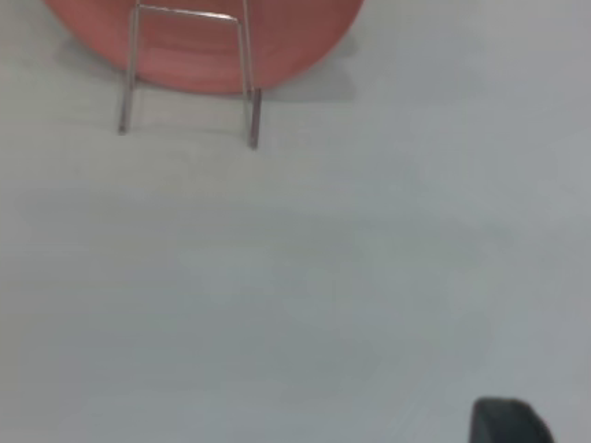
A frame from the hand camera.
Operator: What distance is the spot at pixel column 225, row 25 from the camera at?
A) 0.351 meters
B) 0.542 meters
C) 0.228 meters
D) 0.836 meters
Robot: B)
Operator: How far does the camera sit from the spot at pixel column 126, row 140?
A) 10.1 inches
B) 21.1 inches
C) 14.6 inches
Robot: B)
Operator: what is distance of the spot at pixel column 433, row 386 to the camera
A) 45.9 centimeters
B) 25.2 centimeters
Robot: A)
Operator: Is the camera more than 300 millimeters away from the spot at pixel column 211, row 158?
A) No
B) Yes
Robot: B)
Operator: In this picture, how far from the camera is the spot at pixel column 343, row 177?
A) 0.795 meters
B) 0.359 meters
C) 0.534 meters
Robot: C)
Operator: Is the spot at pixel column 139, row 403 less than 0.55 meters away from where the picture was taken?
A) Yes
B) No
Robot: A)
